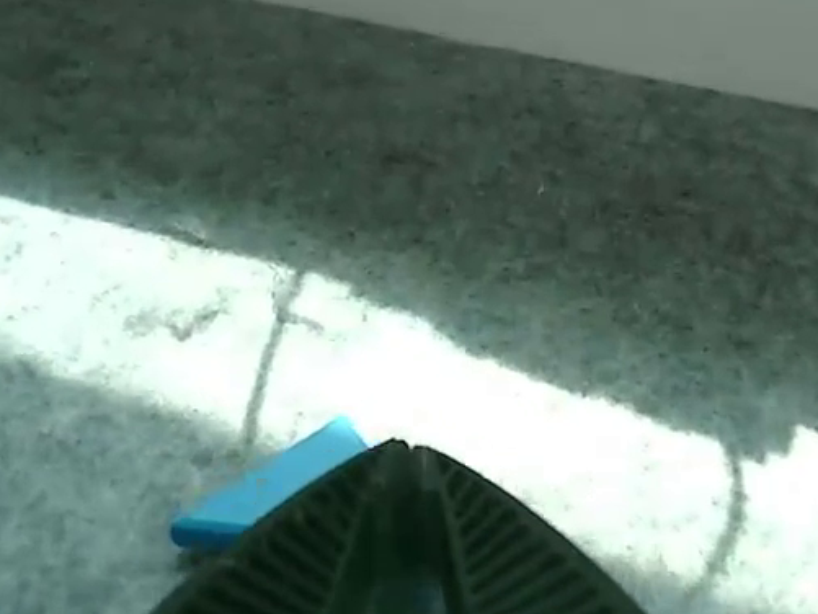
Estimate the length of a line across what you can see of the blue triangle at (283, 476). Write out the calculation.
Physical size ≈ 3.4 cm
Endpoints: (180, 546), (354, 430)
Size in pixels = √((354 - 180)² + (546 - 430)²) = 209 px
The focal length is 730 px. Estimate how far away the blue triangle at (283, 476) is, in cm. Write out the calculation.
Depth = focal length × physical size / size in pixels = 730 × 3.4 / 209 = 11.9 cm
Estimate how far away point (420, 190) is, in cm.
18.6
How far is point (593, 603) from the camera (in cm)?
8.9
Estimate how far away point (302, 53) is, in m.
0.224
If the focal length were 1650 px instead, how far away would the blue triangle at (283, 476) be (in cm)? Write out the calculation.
Depth = focal length × physical size / size in pixels = 1650 × 3.4 / 209 = 26.8 cm
